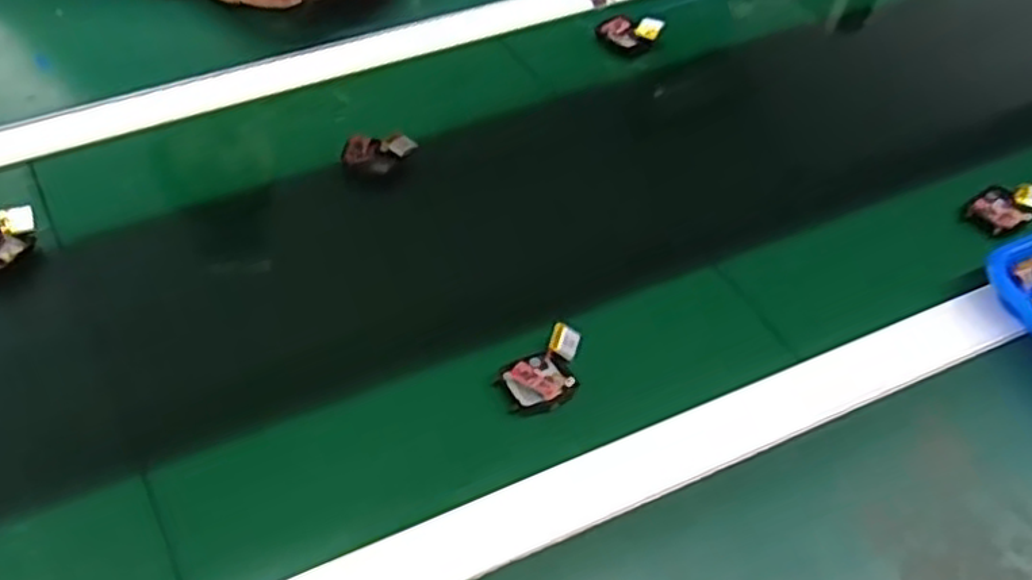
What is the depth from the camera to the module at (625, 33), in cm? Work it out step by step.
Opposite edges: (594, 30), (660, 37)
Real size parallel to the image plane ≈ 5.9 cm
Size in pixels = √((660 - 594)² + (37 - 30)²) = 66 px
Focal length ≈ 840 px
Depth = focal length · real size / size in pixels = 840 · 5.9 / 66 = 75.1 cm
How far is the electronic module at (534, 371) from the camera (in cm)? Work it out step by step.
Opposite edges: (506, 397), (581, 334)
Real size parallel to the image plane ≈ 6.1 cm
Size in pixels = √((581 - 506)² + (397 - 334)²) = 98 px
Depth = focal length · real size / size in pixels = 840 · 6.1 / 98 = 52.3 cm
